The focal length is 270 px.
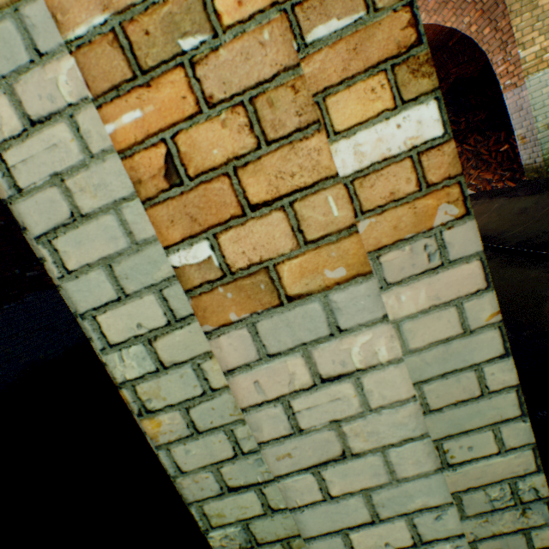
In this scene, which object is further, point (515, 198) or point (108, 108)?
point (515, 198)

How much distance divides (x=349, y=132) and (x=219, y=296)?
0.46m

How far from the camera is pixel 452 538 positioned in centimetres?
63

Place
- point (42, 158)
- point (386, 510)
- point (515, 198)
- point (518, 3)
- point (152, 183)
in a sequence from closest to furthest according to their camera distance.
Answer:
point (152, 183)
point (42, 158)
point (386, 510)
point (518, 3)
point (515, 198)

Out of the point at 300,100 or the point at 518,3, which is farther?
the point at 518,3

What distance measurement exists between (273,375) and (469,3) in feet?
22.2

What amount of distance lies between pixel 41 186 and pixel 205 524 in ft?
2.95

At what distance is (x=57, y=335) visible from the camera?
18.6 ft

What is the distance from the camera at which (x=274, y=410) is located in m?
0.59

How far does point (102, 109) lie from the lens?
48 cm

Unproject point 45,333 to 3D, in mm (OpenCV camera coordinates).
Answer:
(-4539, 1162, 5430)

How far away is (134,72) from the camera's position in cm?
47

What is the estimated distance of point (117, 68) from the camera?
1.54ft

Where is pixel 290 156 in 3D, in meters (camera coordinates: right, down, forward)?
(0.03, -0.21, 0.48)

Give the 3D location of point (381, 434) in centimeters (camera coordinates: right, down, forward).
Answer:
(23, 34, 58)

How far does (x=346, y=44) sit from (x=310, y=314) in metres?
0.57

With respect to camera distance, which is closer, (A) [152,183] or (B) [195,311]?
(A) [152,183]

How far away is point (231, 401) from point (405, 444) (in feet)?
1.28

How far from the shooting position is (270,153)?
0.48m

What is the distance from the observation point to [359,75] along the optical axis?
0.59 metres

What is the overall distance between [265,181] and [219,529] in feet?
2.89

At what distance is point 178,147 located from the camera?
1.61ft

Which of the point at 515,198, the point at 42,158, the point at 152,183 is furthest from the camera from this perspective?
the point at 515,198
